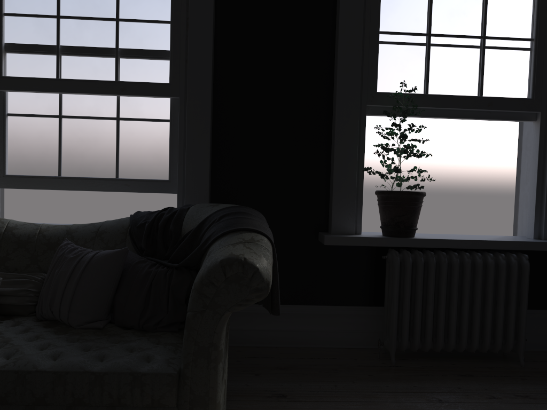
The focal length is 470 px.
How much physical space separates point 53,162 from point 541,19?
3881 mm

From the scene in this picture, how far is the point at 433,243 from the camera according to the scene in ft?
11.4

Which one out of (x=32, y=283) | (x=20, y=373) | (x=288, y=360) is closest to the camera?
(x=20, y=373)

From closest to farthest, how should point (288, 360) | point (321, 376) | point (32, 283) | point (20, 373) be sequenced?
point (20, 373)
point (32, 283)
point (321, 376)
point (288, 360)

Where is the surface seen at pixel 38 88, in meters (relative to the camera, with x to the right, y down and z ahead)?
(-1.72, -0.93, 3.47)

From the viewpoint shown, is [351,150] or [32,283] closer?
[32,283]

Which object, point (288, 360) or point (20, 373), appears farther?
point (288, 360)

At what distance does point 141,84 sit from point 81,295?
66.5 inches

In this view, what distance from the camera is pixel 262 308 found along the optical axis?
3735 millimetres

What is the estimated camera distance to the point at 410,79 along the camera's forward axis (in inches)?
143

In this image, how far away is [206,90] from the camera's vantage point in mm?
3501

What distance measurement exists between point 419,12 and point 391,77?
54 centimetres

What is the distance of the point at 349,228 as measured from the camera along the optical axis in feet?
11.8

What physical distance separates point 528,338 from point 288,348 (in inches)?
76.7

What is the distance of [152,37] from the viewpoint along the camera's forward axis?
3.52 m

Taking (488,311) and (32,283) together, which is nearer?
(32,283)

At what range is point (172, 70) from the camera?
3.51 metres

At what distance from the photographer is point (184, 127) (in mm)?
3549

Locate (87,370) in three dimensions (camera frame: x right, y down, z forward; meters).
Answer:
(-0.81, 0.68, 2.06)

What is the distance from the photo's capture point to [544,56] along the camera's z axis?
364 cm

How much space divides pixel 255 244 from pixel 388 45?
2.20m

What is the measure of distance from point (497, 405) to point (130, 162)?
2971mm

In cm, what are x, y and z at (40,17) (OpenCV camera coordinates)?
(-171, -144, 347)
